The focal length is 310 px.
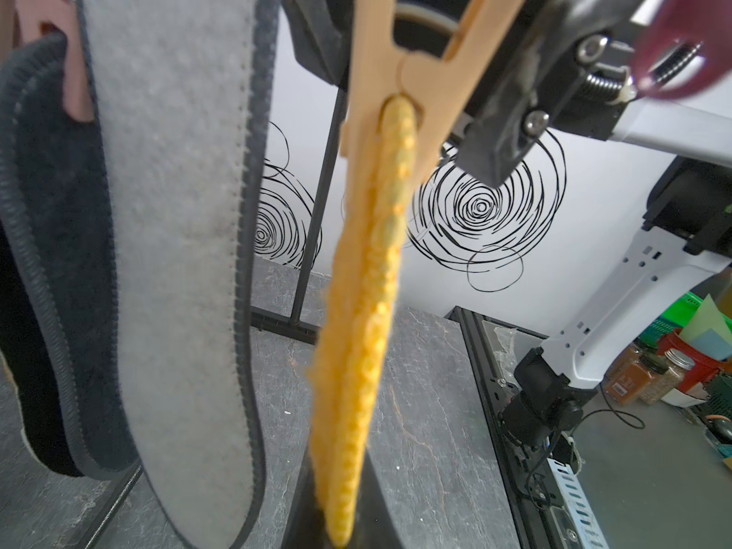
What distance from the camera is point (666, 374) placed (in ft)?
2.13

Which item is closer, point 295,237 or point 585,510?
point 585,510

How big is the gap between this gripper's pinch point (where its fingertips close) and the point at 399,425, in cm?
41.0

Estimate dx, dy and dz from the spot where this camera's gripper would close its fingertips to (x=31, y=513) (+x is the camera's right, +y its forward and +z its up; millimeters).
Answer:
(-305, 162, -158)

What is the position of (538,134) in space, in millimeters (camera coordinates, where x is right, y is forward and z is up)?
(60, 114, 46)

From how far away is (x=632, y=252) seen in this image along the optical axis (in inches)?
14.77

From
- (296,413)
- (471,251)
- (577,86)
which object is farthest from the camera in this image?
(471,251)

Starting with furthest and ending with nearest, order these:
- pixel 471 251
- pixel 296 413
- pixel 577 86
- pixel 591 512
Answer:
pixel 471 251, pixel 591 512, pixel 296 413, pixel 577 86

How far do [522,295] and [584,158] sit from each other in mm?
293

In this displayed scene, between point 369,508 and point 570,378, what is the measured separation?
0.46m

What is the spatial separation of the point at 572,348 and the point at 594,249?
14.74 inches

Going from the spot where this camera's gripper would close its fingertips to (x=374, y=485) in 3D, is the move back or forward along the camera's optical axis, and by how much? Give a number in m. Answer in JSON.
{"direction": "back", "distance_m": 0.029}

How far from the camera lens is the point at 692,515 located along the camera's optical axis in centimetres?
51.7

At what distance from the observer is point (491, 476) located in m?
0.45

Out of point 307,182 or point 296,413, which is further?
point 307,182

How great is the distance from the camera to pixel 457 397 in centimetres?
55.1

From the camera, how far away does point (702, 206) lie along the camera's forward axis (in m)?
0.32

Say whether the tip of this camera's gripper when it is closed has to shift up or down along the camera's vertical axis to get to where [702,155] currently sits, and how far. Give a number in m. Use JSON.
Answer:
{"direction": "up", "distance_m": 0.144}

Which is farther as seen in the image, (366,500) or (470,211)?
(470,211)

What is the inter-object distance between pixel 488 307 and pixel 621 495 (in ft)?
1.25

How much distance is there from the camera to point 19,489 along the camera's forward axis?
0.871 feet

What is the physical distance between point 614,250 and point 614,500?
0.45m

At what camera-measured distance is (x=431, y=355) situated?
61.6 cm

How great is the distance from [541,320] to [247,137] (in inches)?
33.97

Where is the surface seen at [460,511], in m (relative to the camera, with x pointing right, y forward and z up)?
(0.118, 0.398, -0.282)

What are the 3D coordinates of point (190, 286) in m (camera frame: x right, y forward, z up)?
(-0.049, 0.082, -0.003)

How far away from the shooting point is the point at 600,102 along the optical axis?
208mm
